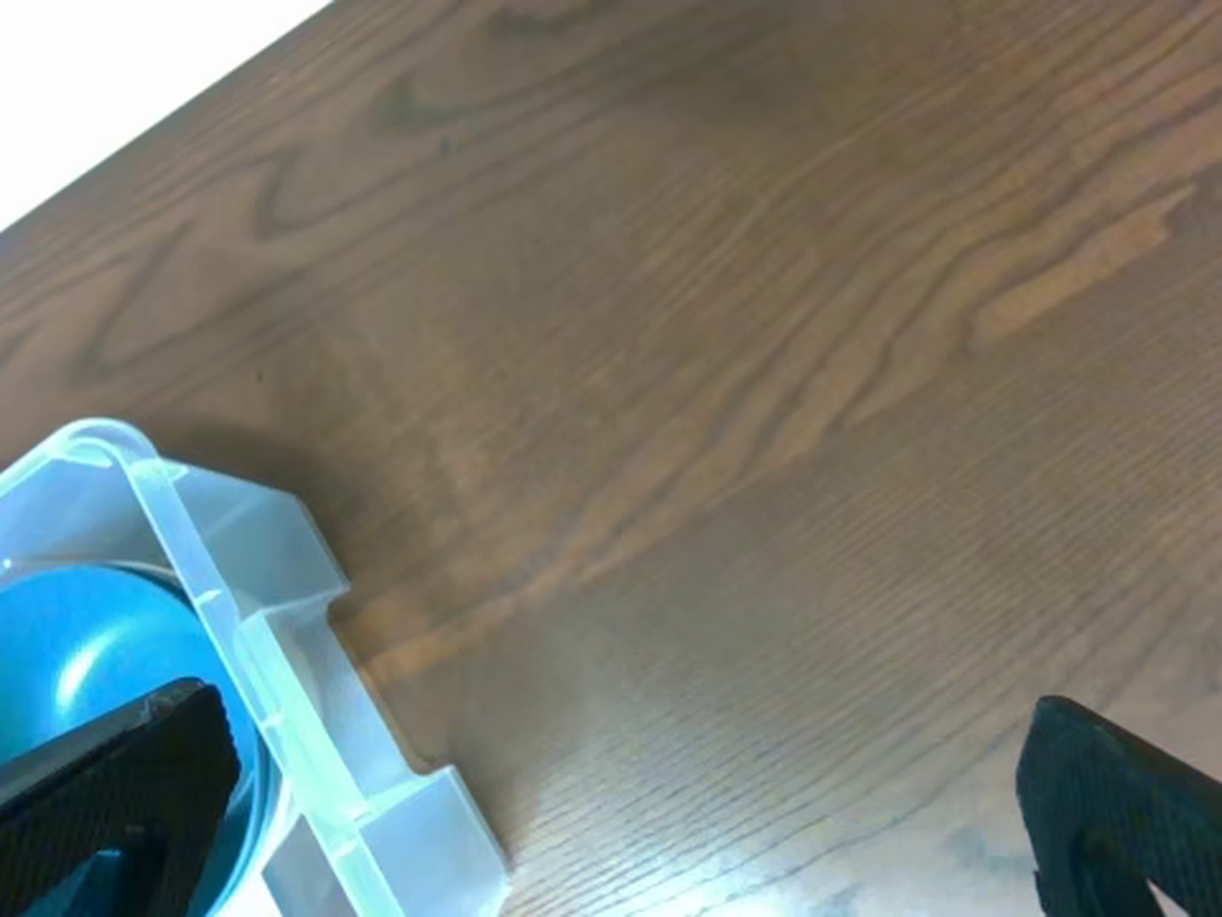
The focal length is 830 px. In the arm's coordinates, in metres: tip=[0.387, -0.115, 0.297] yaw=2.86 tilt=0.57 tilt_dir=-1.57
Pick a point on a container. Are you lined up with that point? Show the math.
Container: at (92, 500)
Where the gripper would land: (729, 604)
Error right in the image: about -0.263 m
Error up in the image: about 0.044 m
Image right, in the arm's axes = (cos(yaw), sin(yaw)) = (cos(2.86), sin(2.86)) = (-0.961, 0.278)
Image up, in the arm's axes = (-sin(yaw), cos(yaw)) = (-0.278, -0.961)
Move = error right * image right + error up * image up = -0.263 * (-0.961, 0.278) + 0.044 * (-0.278, -0.961) = (0.241, -0.115) m
Target = tip + move = (0.387, -0.115) + (0.241, -0.115) = (0.628, -0.230) m
Distance to move = sqrt(0.241^2 + (-0.115)^2) = 0.267 m
Lined up (within 0.02 m)? 0.267 >= 0.02, so no
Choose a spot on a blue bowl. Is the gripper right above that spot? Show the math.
Blue bowl: at (87, 635)
Where the gripper would land: (729, 604)
Error right in the image: about -0.301 m
Error up in the image: about -0.017 m
Image right, in the arm's axes = (cos(yaw), sin(yaw)) = (cos(2.86), sin(2.86)) = (-0.961, 0.278)
Image up, in the arm's axes = (-sin(yaw), cos(yaw)) = (-0.278, -0.961)
Move = error right * image right + error up * image up = -0.301 * (-0.961, 0.278) + (-0.017) * (-0.278, -0.961) = (0.294, -0.067) m
Target = tip + move = (0.387, -0.115) + (0.294, -0.067) = (0.681, -0.182) m
Distance to move = sqrt(0.294^2 + (-0.067)^2) = 0.302 m
Lined up (within 0.02 m)? 0.302 >= 0.02, so no
